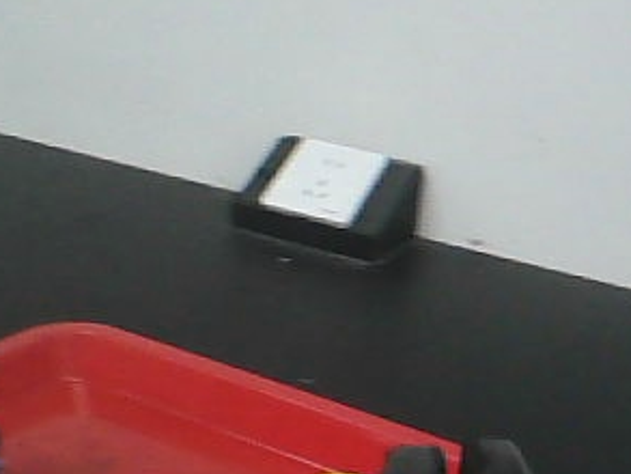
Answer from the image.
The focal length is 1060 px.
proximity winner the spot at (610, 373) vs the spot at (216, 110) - the spot at (610, 373)
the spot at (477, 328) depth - 80.1 centimeters
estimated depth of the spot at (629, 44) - 84.3 centimeters
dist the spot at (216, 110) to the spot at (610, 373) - 49.6 centimeters
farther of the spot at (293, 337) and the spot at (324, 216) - the spot at (324, 216)
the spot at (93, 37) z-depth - 111.3 centimeters
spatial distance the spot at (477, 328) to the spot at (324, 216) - 19.1 centimeters
